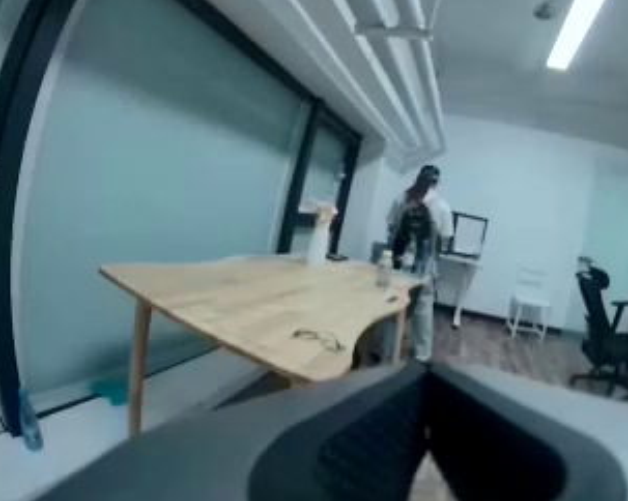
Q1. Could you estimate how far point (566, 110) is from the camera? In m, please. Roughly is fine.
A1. 2.8

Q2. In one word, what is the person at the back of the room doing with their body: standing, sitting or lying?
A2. standing

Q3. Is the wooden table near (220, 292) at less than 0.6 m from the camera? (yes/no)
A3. No.

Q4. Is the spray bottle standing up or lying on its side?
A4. standing upright

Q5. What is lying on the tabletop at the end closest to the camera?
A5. a pair of glasses

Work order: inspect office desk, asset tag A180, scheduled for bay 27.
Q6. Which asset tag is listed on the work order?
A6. A180

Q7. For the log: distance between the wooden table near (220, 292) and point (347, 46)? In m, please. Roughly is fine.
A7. 1.5

